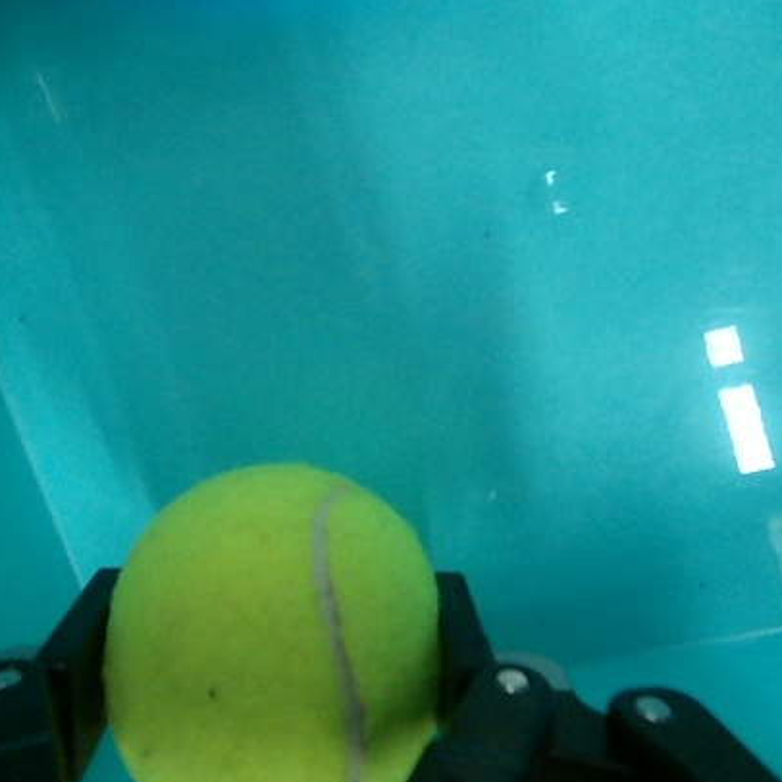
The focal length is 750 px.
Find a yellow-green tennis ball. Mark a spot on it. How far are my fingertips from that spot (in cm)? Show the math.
Where the fingertips would meet: pixel (284, 607), depth ~ 16.4 cm
Yellow-green tennis ball: pixel (272, 661), depth ~ 11.7 cm
Ahead = object depth - fingertip depth = 11.7 - 16.4 = -4.7 cm
Right of the fingertips ~ 0.1 cm
Down from the fingertips ~ -0.8 cm
Straight-line distance = sqrt(ahead**2 + right**2 + down**2) = sqrt((-4.7)**2 + 0.1**2 + (-0.8)**2) = 4.8 cm
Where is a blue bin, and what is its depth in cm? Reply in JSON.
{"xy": [503, 197], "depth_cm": 16.2}
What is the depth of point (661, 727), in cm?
10.0
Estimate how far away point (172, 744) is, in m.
0.116
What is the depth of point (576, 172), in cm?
15.8
